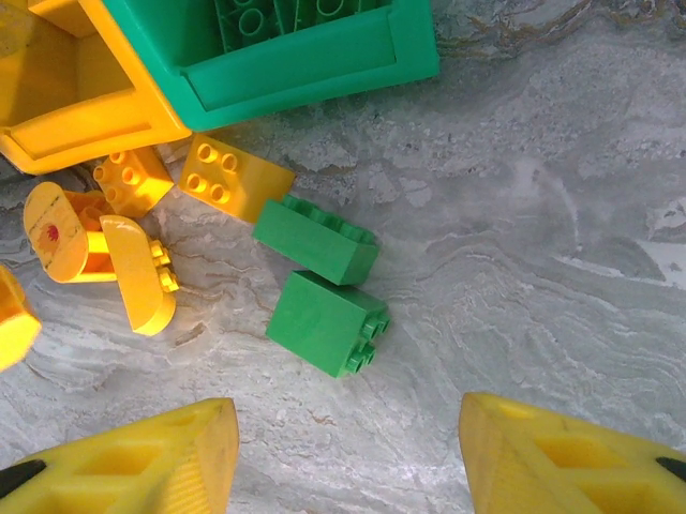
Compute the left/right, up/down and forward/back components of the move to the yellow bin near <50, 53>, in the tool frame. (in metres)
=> 0.181 m left; 0.077 m up; 0.216 m forward
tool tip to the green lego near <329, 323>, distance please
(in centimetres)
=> around 8.0 cm
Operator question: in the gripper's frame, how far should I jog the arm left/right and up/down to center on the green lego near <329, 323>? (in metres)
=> 0.007 m left; 0.027 m down
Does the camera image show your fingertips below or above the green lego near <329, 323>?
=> below
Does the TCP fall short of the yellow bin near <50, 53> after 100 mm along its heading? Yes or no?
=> yes
